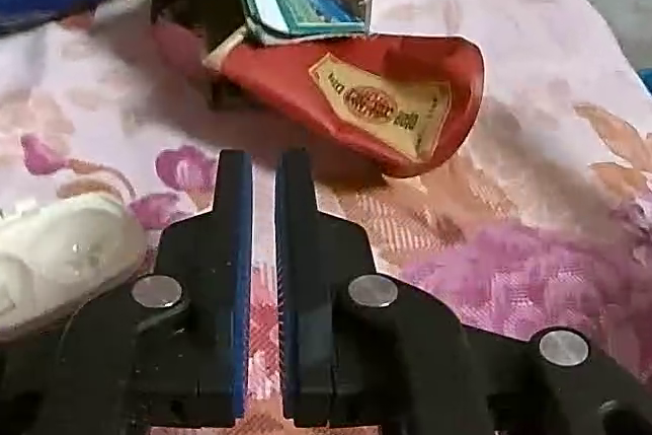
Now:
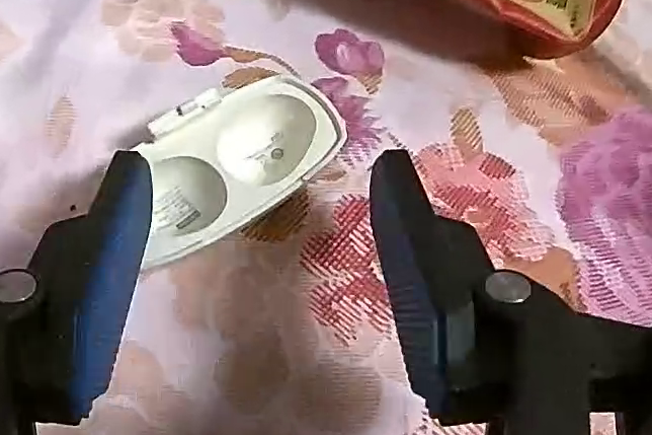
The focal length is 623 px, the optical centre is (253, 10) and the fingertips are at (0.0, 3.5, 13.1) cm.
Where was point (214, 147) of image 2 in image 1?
[31, 249]
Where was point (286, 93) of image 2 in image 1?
[103, 208]
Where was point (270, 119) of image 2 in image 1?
[88, 230]
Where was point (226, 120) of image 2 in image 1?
[44, 227]
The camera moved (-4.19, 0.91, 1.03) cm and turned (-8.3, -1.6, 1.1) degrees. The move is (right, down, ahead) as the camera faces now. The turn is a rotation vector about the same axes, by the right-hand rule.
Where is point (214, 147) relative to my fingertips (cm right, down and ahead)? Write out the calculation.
In image 1: (31, 249)
Lens distortion: too large to triangulate
Estimated depth ≈ 13.9 cm
Right of the camera = (x − centre x) × depth / focal length = (214 − 253) × 13.9 / 623 = -0.9 cm
Down from the camera = (y − centre y) × depth / focal length = (147 − 10) × 13.9 / 623 = 3.1 cm
Offset = (right, down, depth) − fingertips = (-0.9, 3.1, 13.9) − (0.0, 3.5, 13.1) = (-0.9, -0.4, 0.8) cm
Between the fingers? maybe
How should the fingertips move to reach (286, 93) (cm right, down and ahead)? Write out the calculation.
In image 1: (103, 208)
Lens distortion: significant, but it mostly cancels in the depth
With the camera's turn undone = (103, 208) rotated by (8.3, 1.6, -1.1) degrees = (129, 114)
Parallax in x = 129 − 286 = -157 px
Pixels from centre = 129 − 253 = -124 px
Depth = (focal length × move right − pixels from centre × move ahead) / parallax = (623 × (-4.19) − (-124) × 1.03) / (-157) = (-2610.37 − (-127.72)) / (-157) = -2482.65 / (-157) = 15.8 cm
Right of the camera = (x − centre x) × depth / focal length = (286 − 253) × 15.8 / 623 = 0.8 cm
Down from the camera = (y − centre y) × depth / focal length = (93 − 10) × 15.8 / 623 = 2.1 cm
Offset = (right, down, depth) − fingertips = (0.8, 2.1, 15.8) − (0.0, 3.5, 13.1) = (0.8, -1.4, 2.7) cm
Between the fingers? no
